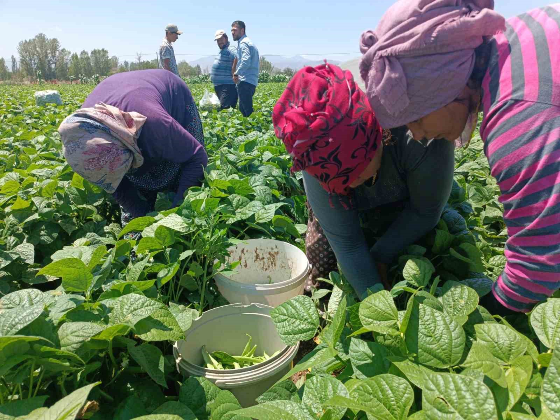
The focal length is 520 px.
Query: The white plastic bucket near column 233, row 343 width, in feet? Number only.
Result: 1.0
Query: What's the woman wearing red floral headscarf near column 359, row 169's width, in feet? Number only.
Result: 1.3
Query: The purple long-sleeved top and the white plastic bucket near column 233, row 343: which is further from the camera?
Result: purple long-sleeved top
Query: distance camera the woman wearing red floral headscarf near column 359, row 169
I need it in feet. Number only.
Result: 4.2
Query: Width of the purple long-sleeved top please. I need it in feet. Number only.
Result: 1.7
